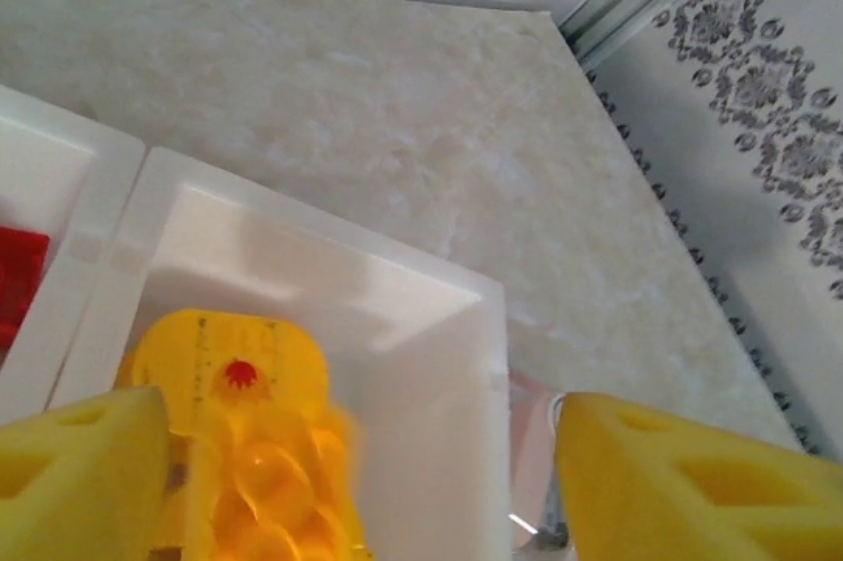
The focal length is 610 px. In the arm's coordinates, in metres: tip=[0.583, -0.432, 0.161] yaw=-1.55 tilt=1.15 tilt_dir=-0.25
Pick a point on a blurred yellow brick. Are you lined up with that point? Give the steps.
Blurred yellow brick: at (251, 442)
Where the gripper would land, going straight down: (180, 505)
Gap right in the picture: about 0.016 m
Gap up in the picture: about 0.017 m
Picture right, in the arm's axes = (cos(yaw), sin(yaw)) = (cos(-1.55), sin(-1.55)) = (0.021, -1.000)
Picture up, in the arm's axes = (-sin(yaw), cos(yaw)) = (1.000, 0.021)
Move = gap right * picture right + gap up * picture up = 0.016 * (0.021, -1.000) + 0.017 * (1.000, 0.021) = (0.017, -0.016) m
Goal = tip + move = (0.583, -0.432) + (0.017, -0.016) = (0.600, -0.448) m
Length of the move = sqrt(0.017^2 + (-0.016)^2) = 0.023 m
Lined up (within 0.02 m)? 0.023 >= 0.02, so no
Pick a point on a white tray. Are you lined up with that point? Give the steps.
White tray: at (383, 287)
Where the gripper would land, going straight down: (180, 505)
Gap right in the picture: about 0.047 m
Gap up in the picture: about 0.063 m
Picture right, in the arm's axes = (cos(yaw), sin(yaw)) = (cos(-1.55), sin(-1.55)) = (0.021, -1.000)
Picture up, in the arm's axes = (-sin(yaw), cos(yaw)) = (1.000, 0.021)
Move = gap right * picture right + gap up * picture up = 0.047 * (0.021, -1.000) + 0.063 * (1.000, 0.021) = (0.064, -0.046) m
Goal = tip + move = (0.583, -0.432) + (0.064, -0.046) = (0.647, -0.478) m
Length of the move = sqrt(0.064^2 + (-0.046)^2) = 0.079 m
Lined up (within 0.02 m)? 0.079 >= 0.02, so no
